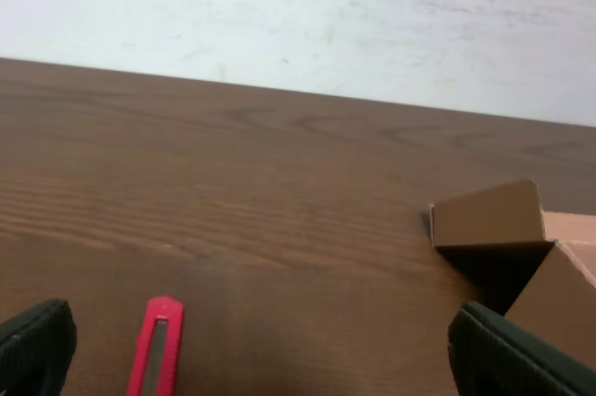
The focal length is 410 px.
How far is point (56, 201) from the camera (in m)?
0.350
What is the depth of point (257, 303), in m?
0.285
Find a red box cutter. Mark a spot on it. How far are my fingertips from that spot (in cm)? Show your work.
Where the fingertips would meet: pixel (255, 323), depth ≈ 9.5 cm
Red box cutter: pixel (151, 380), depth ≈ 23.0 cm
Forward = object depth - fingertip depth = 23.0 - 9.5 = 13.5 cm
Right of the fingertips ≈ -6.1 cm
Down from the fingertips ≈ 8.1 cm
Straight-line distance = √(forward² + right² + down²) = √(13.5² + (-6.1)² + 8.1²) = 16.9 cm
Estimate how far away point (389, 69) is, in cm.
55.7
